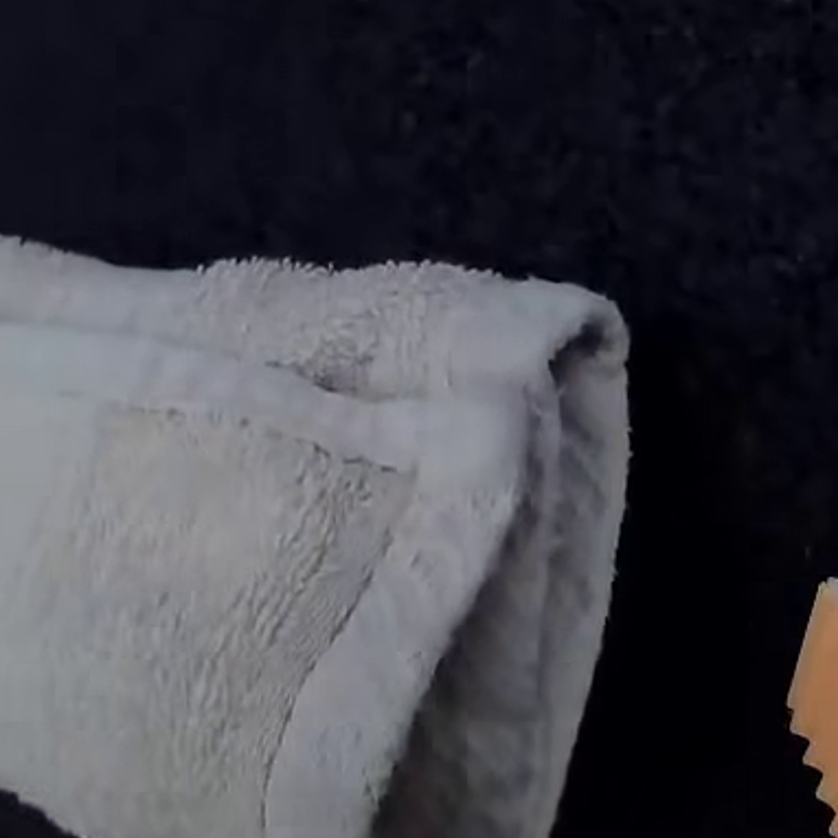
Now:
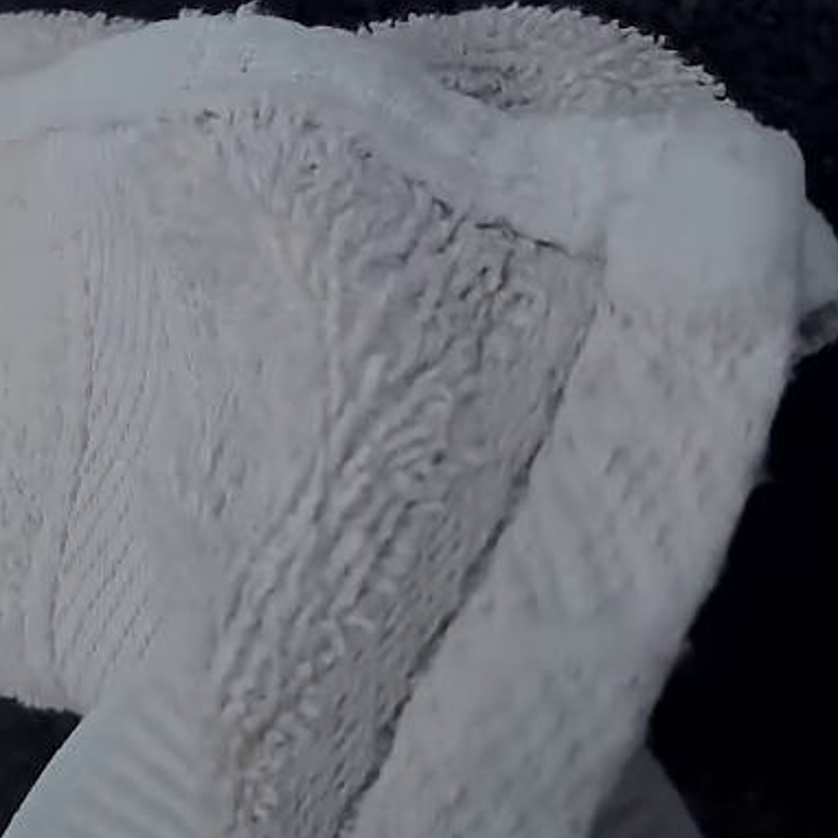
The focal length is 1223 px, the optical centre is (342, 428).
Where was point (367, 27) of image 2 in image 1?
[203, 267]
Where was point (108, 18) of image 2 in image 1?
[17, 241]
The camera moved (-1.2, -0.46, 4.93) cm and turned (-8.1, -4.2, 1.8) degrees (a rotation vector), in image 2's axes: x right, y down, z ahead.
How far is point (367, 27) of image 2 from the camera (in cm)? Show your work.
Match in image 1: (203, 267)
Lens distortion: too large to triangulate
Depth ~ 13.3 cm
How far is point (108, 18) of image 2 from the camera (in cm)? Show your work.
Match in image 1: (17, 241)
Lens distortion: too large to triangulate
Depth ~ 15.9 cm
